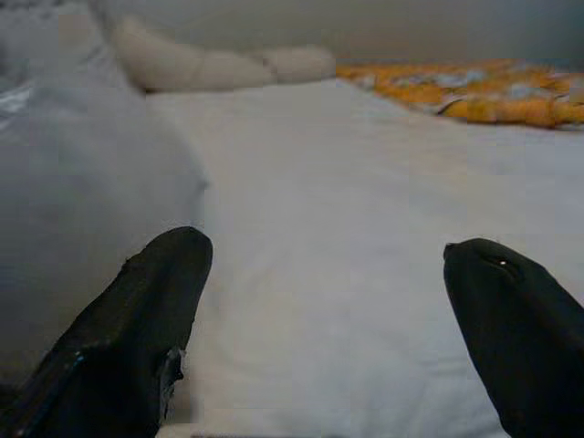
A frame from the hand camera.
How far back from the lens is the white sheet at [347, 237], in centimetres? 47.7 centimetres
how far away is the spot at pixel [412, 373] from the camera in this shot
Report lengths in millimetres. 332 millimetres
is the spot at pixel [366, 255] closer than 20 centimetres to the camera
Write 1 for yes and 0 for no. 0
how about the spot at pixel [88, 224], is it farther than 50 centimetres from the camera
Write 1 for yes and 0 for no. 0
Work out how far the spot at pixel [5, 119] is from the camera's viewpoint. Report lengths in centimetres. 24.4 centimetres
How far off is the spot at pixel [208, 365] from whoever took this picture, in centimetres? 31.4 centimetres
